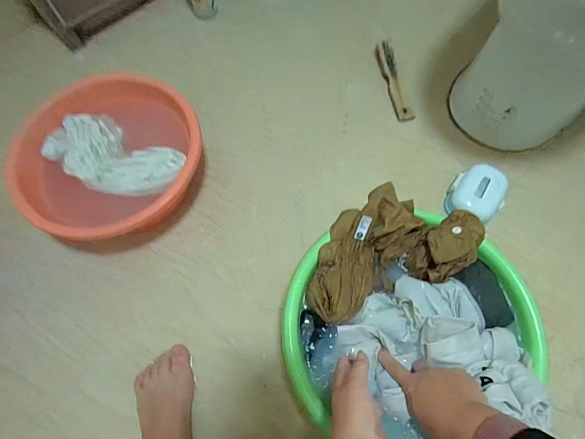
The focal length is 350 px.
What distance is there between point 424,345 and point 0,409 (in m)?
0.717

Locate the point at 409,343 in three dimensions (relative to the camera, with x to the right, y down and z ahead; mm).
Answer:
(175, 185, 517)

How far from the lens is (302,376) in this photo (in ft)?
1.591

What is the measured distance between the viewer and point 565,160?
28.51 inches

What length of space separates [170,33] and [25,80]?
390 millimetres

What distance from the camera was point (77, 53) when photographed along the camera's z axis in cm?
85.6

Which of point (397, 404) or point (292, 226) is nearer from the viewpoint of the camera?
point (397, 404)

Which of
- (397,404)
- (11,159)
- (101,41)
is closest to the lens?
(397,404)

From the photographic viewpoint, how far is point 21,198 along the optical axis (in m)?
0.605

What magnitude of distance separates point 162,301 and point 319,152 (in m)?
0.456

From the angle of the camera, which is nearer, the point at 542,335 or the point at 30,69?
the point at 542,335

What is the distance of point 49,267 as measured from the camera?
67.2cm

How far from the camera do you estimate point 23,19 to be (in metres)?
0.855

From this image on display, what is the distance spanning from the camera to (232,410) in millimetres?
583

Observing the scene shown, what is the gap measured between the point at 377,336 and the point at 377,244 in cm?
14.1

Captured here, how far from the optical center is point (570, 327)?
0.618 metres

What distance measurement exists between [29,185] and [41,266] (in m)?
0.160

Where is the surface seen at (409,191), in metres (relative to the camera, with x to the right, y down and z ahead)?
(0.245, -0.059, 0.724)

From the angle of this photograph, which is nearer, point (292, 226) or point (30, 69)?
point (292, 226)

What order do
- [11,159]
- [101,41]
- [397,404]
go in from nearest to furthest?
[397,404] < [11,159] < [101,41]

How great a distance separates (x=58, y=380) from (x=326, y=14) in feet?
3.421

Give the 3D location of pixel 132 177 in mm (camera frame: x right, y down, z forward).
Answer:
(-298, -78, 645)

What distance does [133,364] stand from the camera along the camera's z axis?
627 millimetres
